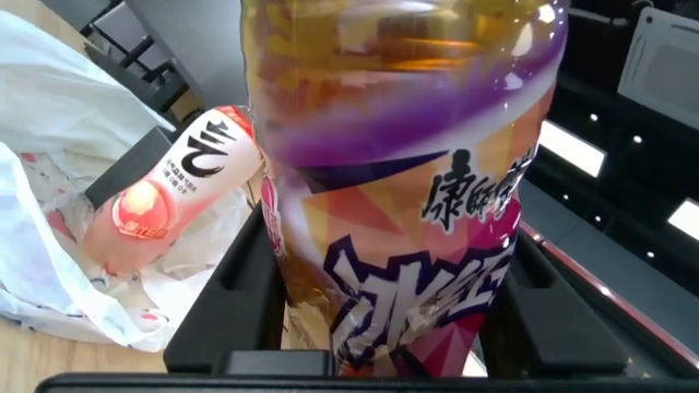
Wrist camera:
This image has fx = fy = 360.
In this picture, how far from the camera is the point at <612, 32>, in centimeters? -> 259.3 cm.
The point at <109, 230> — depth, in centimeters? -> 29.2 cm.
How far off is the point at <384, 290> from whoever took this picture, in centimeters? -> 7.2 cm.
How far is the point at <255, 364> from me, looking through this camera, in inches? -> 2.4 in.
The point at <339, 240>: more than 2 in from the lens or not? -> Yep.
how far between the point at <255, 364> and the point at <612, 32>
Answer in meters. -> 3.401 m.
